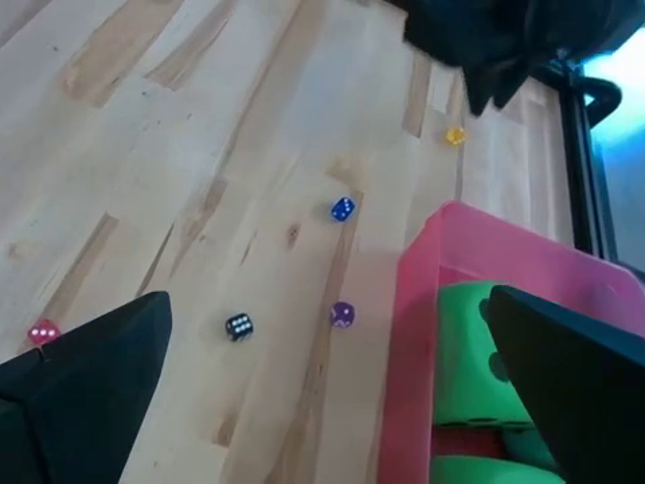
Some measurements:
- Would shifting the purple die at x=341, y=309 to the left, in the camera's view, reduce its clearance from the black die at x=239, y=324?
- Yes.
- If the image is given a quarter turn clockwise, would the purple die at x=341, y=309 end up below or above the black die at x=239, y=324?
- Below.
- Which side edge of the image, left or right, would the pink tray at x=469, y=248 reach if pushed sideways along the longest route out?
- Left.
